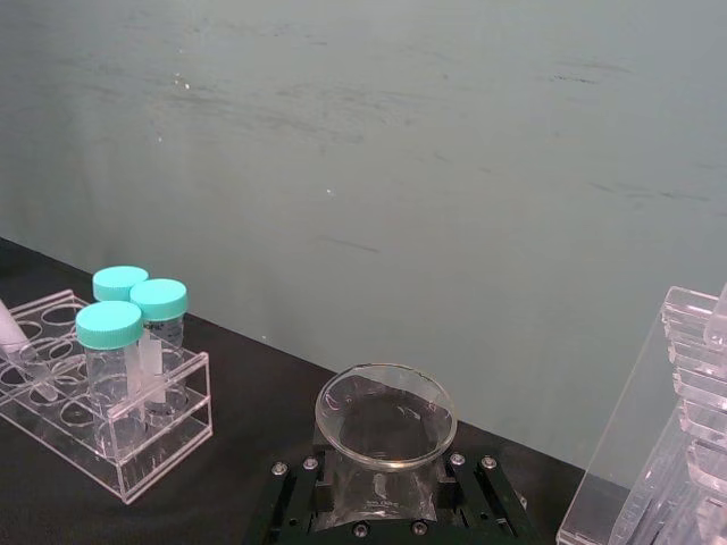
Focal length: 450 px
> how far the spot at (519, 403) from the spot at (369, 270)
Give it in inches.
13.9
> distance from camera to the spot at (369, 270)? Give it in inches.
31.6
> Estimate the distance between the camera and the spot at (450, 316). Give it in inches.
30.3
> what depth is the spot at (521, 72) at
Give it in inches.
22.8
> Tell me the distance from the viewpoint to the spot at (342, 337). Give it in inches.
35.1
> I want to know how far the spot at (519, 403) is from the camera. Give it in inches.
30.8
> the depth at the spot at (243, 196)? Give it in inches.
34.1
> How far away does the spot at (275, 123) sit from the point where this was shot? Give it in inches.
30.6
